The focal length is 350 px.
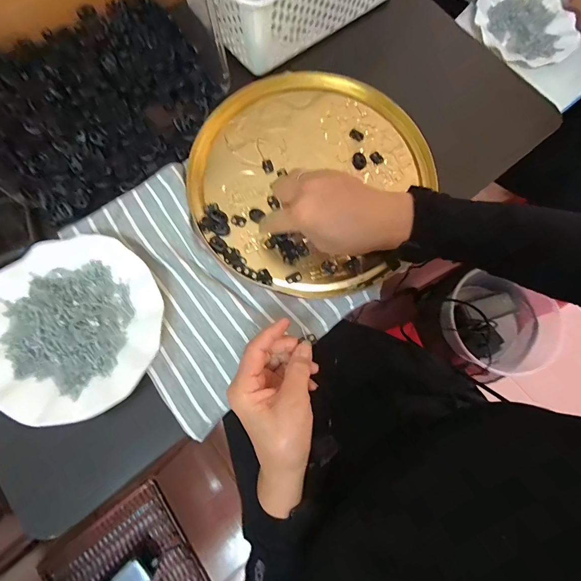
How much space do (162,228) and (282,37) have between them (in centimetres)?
28.8

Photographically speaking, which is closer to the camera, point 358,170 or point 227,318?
point 227,318

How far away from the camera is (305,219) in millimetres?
307

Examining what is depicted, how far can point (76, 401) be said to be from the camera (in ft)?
1.134

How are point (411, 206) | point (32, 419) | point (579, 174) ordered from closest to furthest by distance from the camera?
point (411, 206)
point (32, 419)
point (579, 174)

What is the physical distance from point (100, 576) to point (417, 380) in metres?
0.727

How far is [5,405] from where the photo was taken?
0.332 m

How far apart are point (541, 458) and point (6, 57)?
748mm

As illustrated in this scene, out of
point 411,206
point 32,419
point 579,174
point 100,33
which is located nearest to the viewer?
point 411,206

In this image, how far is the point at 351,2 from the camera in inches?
17.75

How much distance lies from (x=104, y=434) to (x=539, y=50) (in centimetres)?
91.8

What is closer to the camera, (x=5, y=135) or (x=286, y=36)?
(x=5, y=135)

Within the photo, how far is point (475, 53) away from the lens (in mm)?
519

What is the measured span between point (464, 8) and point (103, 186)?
0.756 metres

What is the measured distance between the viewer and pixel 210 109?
433 mm

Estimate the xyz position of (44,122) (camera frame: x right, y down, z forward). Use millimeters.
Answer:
(-285, -195, 379)

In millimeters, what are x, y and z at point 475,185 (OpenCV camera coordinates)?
(353, -202, 660)

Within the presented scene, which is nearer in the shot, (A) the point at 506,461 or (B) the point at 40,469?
(B) the point at 40,469

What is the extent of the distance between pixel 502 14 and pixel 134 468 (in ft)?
3.098

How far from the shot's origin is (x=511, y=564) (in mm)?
377

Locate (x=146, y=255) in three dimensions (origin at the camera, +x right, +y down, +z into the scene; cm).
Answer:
(-16.7, -4.2, 39.3)

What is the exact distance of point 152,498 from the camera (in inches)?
28.74

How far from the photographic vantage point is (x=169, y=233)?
15.73 inches
